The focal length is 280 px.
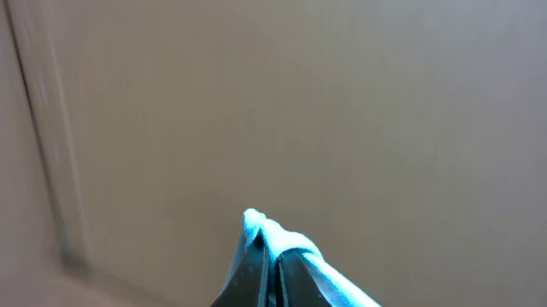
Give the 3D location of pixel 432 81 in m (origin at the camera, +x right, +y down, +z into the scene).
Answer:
(0.159, -0.073, 0.276)

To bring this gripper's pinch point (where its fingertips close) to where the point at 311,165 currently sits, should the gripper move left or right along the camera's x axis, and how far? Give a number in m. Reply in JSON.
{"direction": "right", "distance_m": 0.047}

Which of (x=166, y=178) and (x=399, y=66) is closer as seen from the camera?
(x=399, y=66)

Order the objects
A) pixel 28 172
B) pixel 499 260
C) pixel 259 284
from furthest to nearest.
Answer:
pixel 28 172 → pixel 499 260 → pixel 259 284

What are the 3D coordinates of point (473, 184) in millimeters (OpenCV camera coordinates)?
(219, 34, 301)

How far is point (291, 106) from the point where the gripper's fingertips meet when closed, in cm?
24.8

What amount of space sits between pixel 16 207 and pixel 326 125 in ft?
1.899

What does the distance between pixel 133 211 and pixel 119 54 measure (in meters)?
0.254

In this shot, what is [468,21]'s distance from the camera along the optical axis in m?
0.253

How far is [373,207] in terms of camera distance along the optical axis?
344mm

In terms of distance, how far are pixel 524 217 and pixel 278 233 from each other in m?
0.345

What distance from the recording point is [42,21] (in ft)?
1.285

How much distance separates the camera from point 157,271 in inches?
20.07

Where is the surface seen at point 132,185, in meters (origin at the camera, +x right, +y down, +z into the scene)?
(-0.231, 0.051, 0.450)

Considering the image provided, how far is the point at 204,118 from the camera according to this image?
0.365 meters

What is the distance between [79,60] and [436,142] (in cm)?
47.6

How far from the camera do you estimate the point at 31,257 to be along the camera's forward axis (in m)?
0.572

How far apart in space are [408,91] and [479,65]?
0.065 metres

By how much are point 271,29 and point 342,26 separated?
0.076 m

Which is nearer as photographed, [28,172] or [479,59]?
[479,59]

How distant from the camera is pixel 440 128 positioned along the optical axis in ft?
0.950

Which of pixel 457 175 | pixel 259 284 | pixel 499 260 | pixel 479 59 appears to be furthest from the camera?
pixel 499 260

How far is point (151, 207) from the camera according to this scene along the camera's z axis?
0.454 m

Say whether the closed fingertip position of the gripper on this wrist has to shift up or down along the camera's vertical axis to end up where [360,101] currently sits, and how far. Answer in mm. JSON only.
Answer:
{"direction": "up", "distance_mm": 92}

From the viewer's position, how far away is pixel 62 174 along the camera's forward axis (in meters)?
0.492

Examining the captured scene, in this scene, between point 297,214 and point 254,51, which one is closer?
point 254,51

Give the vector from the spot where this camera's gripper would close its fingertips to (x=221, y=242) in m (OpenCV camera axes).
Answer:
(-0.082, 0.106, 0.342)
